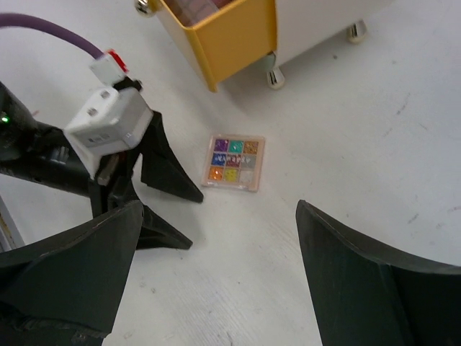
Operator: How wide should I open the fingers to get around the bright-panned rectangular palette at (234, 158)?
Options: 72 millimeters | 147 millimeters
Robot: 72 millimeters
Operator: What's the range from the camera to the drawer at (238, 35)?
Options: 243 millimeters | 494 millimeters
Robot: 243 millimeters
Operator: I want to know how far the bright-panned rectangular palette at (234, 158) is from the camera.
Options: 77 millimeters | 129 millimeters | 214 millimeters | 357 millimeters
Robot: 357 millimeters
